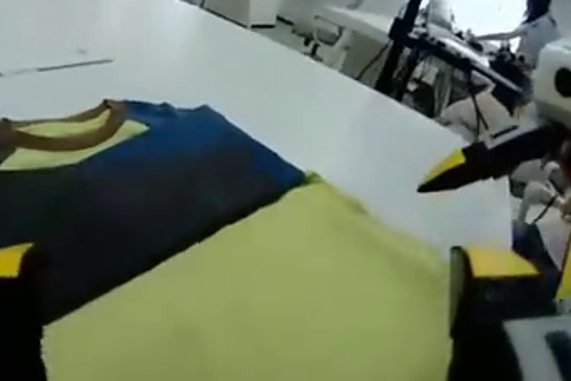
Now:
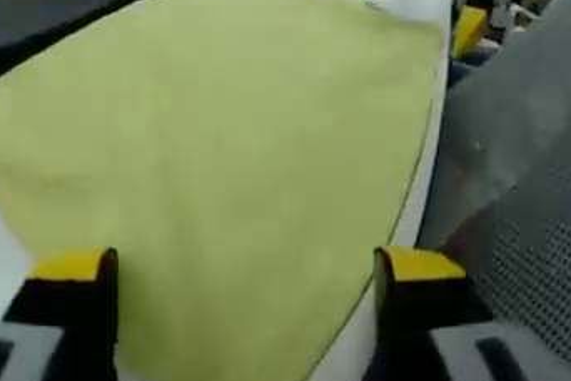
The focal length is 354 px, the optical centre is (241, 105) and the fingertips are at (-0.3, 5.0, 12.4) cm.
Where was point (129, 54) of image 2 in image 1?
[161, 365]
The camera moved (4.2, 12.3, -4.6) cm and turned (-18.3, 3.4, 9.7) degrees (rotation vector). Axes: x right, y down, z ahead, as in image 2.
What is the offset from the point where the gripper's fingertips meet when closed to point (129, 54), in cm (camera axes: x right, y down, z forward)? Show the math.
In image 1: (161, 365)
Lens distortion: too large to triangulate
Depth ≈ 22.3 cm
Right of the camera ≈ -7.4 cm
Down from the camera ≈ -3.4 cm
Offset = (right, down, depth) − fingertips = (-7.4, -3.4, 22.3) − (-0.3, 5.0, 12.4) = (-7.1, -8.4, 9.9) cm
Is that point where the fingertips would close? no
